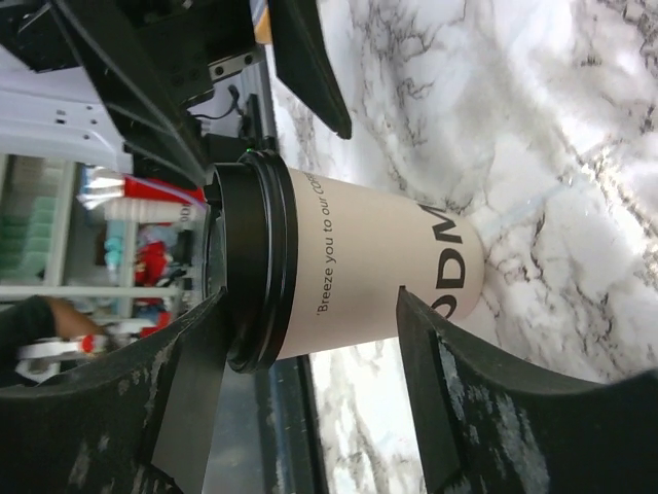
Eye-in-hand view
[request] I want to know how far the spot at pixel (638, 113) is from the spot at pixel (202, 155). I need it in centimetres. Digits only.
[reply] 17.1
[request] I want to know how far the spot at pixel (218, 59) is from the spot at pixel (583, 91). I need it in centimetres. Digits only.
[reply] 19.0
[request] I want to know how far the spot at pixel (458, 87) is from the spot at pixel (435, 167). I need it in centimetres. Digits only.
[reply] 4.3
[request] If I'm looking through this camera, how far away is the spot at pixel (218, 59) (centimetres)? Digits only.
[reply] 23.6
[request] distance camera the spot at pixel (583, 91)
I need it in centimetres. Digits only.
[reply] 15.3
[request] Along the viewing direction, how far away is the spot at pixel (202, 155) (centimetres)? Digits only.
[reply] 18.4
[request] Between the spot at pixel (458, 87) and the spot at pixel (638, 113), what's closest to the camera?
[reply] spot at pixel (638, 113)
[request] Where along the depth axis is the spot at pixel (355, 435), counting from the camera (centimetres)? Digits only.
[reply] 28.7
